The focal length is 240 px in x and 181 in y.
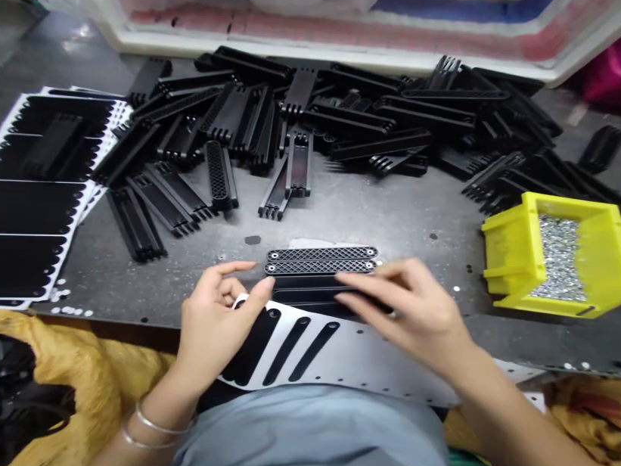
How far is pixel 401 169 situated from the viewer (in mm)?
391

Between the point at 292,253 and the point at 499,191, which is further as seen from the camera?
the point at 499,191

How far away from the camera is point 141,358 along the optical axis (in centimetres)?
34.8

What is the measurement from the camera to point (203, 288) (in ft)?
0.711

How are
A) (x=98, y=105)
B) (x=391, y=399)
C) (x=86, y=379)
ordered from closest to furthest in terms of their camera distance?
(x=86, y=379), (x=391, y=399), (x=98, y=105)

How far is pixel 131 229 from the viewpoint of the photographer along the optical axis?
30.4 centimetres

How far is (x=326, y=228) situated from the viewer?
34.3 centimetres

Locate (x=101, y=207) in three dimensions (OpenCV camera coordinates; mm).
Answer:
(-282, -44, 318)

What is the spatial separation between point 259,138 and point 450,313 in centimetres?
35.3

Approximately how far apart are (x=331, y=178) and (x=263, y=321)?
11.12 inches

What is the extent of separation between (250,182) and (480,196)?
13.83 inches

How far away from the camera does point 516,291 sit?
0.909 ft

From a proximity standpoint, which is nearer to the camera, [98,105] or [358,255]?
[358,255]

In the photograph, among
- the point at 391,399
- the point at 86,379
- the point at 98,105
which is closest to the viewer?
the point at 86,379

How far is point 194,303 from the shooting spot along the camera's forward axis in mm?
207

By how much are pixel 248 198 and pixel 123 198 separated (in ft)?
0.544

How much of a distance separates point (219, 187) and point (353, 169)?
21.0 cm

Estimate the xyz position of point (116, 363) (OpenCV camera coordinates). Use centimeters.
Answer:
(-28.2, 25.0, 31.5)

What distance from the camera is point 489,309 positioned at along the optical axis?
31.6 cm

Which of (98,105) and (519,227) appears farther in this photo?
(98,105)

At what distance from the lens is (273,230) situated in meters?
0.332

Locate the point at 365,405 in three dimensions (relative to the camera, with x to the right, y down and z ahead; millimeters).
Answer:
(70, 286, 280)

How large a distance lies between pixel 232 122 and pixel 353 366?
0.471 metres
